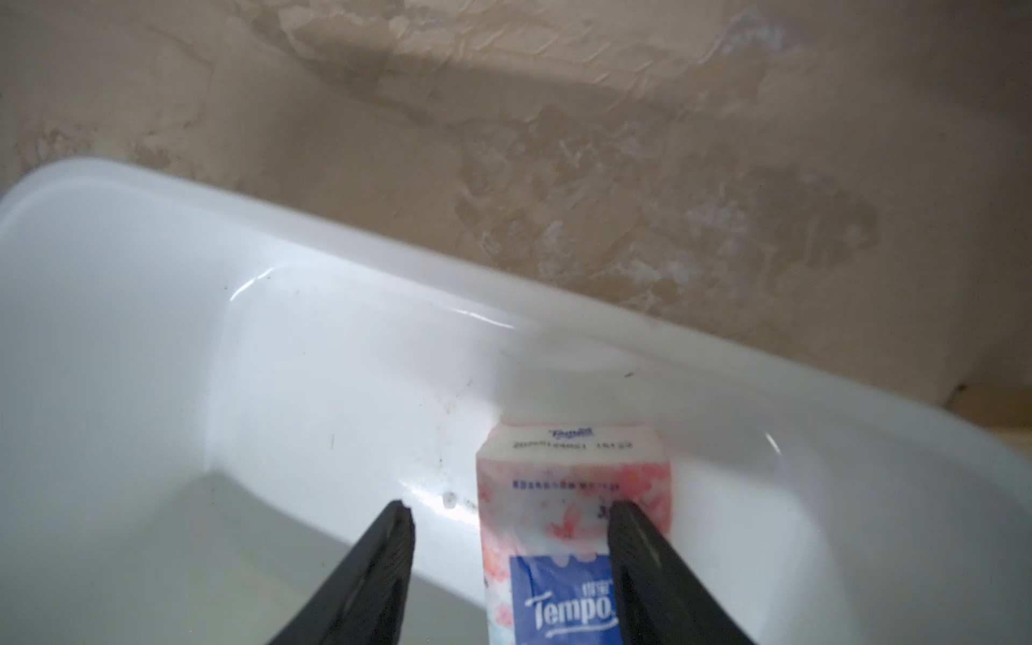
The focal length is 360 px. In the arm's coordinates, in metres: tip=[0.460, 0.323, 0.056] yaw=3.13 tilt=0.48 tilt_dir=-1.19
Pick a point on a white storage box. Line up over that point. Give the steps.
White storage box: at (259, 370)
Spot straight below the gripper: (512, 525)
Offset right in the picture ≈ -0.115 m
Offset up in the picture ≈ 0.028 m
Picture right, in the arm's axes = (cos(yaw), sin(yaw)) = (cos(3.13), sin(3.13)) = (-1.000, 0.012)
Picture up, in the arm's axes = (-sin(yaw), cos(yaw)) = (-0.012, -1.000)
Move = offset right × picture right + offset up × picture up = -0.115 × (-1.000, 0.012) + 0.028 × (-0.012, -1.000) = (0.115, -0.029) m
Target = tip + move = (0.460, 0.323) + (0.115, -0.029) = (0.575, 0.294) m
Distance to move = √(0.115² + (-0.029)²) = 0.119 m
Lined up to begin with (within 0.02 m)? 0.119 ≥ 0.02, so no
